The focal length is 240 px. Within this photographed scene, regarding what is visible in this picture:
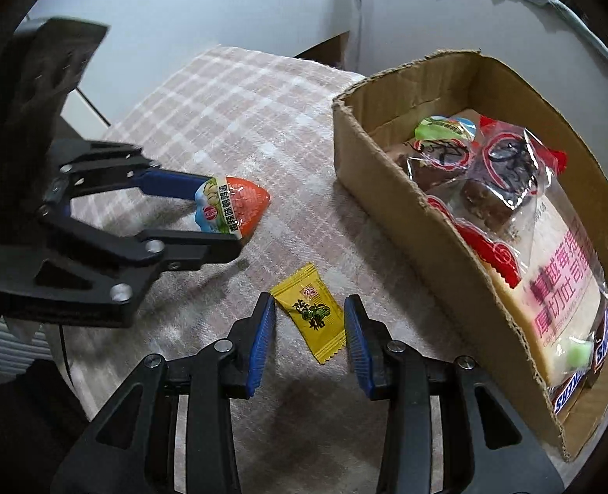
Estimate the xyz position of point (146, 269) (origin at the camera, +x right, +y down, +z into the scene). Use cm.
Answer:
(-6.4, 1.0, 8.2)

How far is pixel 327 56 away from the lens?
554 millimetres

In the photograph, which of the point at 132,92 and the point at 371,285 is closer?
the point at 371,285

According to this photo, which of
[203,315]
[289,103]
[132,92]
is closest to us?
[203,315]

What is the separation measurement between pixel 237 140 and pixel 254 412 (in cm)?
19.1

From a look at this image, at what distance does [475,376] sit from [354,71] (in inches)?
31.67

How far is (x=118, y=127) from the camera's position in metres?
0.225

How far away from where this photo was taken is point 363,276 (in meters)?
0.129

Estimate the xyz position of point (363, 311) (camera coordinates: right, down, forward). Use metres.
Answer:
(0.027, 0.029, 0.103)

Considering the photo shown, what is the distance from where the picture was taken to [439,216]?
6.8cm

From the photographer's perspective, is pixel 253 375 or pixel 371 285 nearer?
pixel 253 375

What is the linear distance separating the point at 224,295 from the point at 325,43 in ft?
2.399

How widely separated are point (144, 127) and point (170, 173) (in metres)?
0.158

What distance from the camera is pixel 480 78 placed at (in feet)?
0.394

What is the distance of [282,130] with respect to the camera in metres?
0.170

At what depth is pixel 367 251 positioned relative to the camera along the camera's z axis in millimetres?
133

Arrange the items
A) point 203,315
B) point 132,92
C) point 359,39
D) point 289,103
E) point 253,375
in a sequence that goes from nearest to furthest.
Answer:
point 253,375
point 203,315
point 289,103
point 132,92
point 359,39

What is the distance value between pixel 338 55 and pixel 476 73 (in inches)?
23.93

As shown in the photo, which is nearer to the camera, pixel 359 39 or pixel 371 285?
pixel 371 285

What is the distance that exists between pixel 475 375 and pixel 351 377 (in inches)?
2.76

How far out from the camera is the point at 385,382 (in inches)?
2.56

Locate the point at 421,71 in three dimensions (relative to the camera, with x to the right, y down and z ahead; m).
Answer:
(0.071, -0.106, 0.104)

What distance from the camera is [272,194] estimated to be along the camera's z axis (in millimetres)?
153
